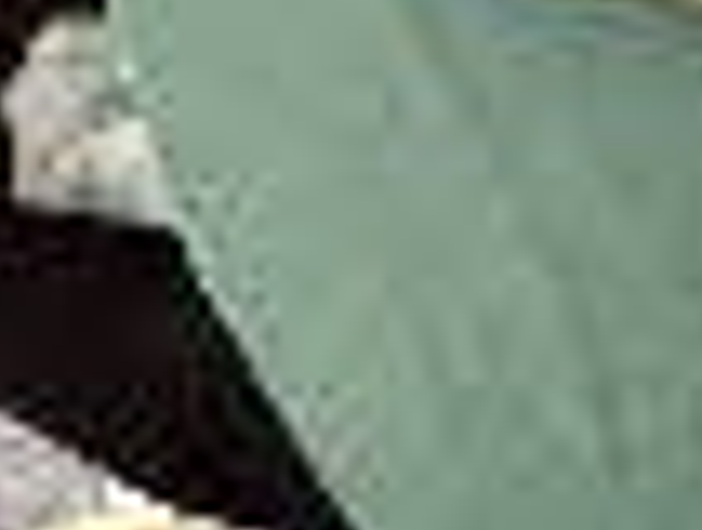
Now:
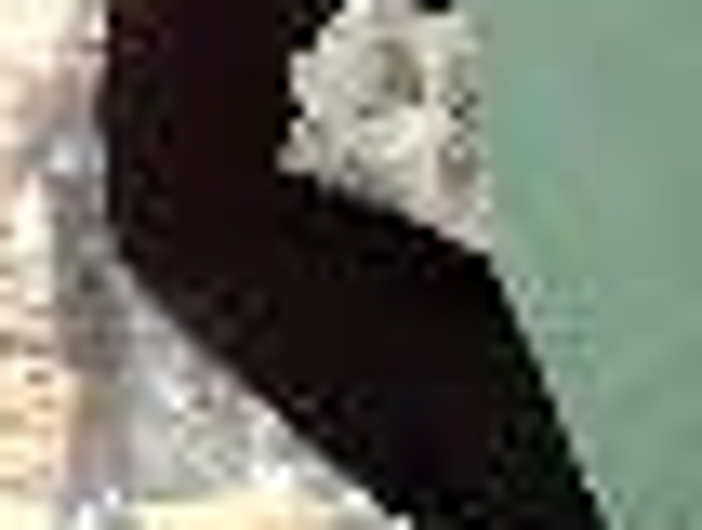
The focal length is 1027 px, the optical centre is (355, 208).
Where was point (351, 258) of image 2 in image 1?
[87, 265]
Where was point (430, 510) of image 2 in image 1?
[206, 497]
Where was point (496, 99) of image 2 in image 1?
[180, 103]
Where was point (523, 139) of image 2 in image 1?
[199, 140]
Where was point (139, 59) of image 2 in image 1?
out of view
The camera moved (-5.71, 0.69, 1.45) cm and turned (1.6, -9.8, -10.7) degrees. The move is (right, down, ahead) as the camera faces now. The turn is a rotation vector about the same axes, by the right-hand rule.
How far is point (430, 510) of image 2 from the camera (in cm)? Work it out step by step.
Match in image 1: (206, 497)
Lens distortion: too large to triangulate
Depth by eye ≈ 74.9 cm
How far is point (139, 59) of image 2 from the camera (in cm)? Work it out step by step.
Match in image 1: out of view, so can't triangulate
Depth by eye ≈ 81.8 cm
